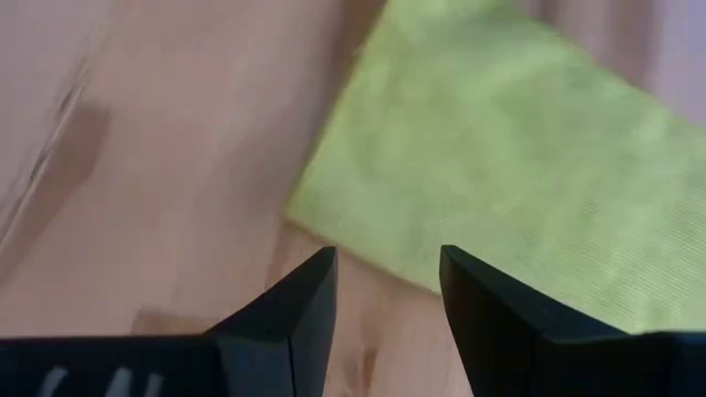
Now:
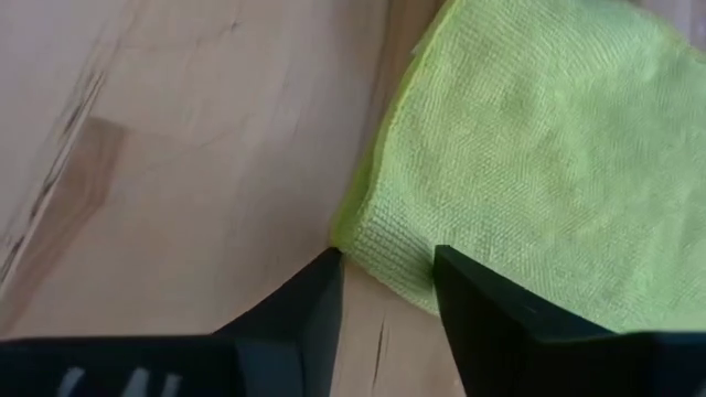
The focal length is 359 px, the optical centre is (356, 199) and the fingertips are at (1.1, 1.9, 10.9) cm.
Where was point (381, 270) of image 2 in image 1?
[328, 230]
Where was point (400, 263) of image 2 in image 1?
[346, 224]
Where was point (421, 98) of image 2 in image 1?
[363, 92]
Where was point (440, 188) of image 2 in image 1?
[379, 166]
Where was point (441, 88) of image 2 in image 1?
[381, 83]
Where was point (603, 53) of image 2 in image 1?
[513, 61]
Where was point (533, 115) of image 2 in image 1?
[456, 110]
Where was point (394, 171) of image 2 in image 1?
[340, 149]
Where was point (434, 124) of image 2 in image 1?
[374, 111]
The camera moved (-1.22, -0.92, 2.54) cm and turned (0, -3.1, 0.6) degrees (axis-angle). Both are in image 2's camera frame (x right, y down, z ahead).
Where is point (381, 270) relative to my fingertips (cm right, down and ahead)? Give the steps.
In image 1: (328, 230)
Lens distortion: small
Without the rotation = (328, 230) rotated by (0, 3.1, -0.6) degrees = (348, 230)
Parallax in y = 230 - 270 = -40 px
Pixels from centre = 230 - 199 = 31 px
Depth = (focal length * move down - pixels from centre * move ahead) / parallax = (359 * (-0.92) - 31 * 2.54) / (-40) = (-330.28 - 78.74) / (-40) = -409.02 / (-40) = 10.2 cm
Right of the camera = (x - centre x) * depth / focal length = (381 - 356) * 10.2 / 359 = 0.7 cm
Down from the camera = (y - centre y) * depth / focal length = (270 - 199) * 10.2 / 359 = 2.0 cm
Offset = (right, down, depth) - fingertips = (0.7, 2.0, 10.2) - (1.1, 1.9, 10.9) = (-0.4, 0.1, -0.7) cm
Between the fingers? yes
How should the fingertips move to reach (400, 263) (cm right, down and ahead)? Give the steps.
In image 1: (346, 224)
Lens distortion: small
Without the rotation = (346, 224) rotated by (0, 3.1, -0.6) degrees = (366, 224)
Parallax in y = 224 - 263 = -39 px
Pixels from centre = 224 - 199 = 25 px
Depth = (focal length * move down - pixels from centre * move ahead) / parallax = (359 * (-0.92) - 25 * 2.54) / (-39) = (-330.28 - 63.5) / (-39) = -393.78 / (-39) = 10.1 cm
Right of the camera = (x - centre x) * depth / focal length = (400 - 356) * 10.1 / 359 = 1.2 cm
Down from the camera = (y - centre y) * depth / focal length = (263 - 199) * 10.1 / 359 = 1.8 cm
Offset = (right, down, depth) - fingertips = (1.2, 1.8, 10.1) - (1.1, 1.9, 10.9) = (0.1, -0.1, -0.8) cm
Between the fingers? yes
